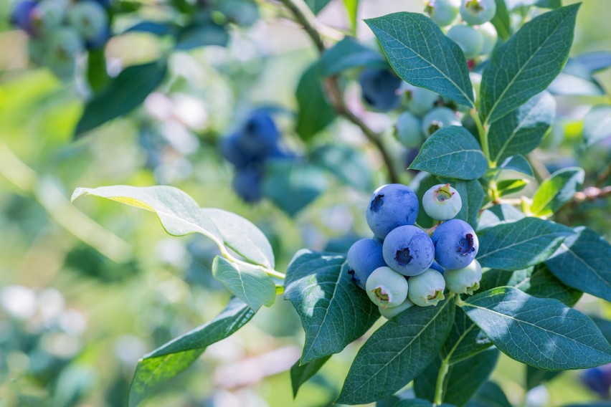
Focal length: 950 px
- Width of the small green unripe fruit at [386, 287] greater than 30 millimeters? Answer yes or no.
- No.
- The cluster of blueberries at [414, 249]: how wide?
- 34 millimeters.
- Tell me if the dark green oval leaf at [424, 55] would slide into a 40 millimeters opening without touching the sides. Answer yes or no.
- Yes.
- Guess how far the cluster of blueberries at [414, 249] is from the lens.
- 240 millimeters.
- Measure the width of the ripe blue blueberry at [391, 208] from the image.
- 15 millimeters.
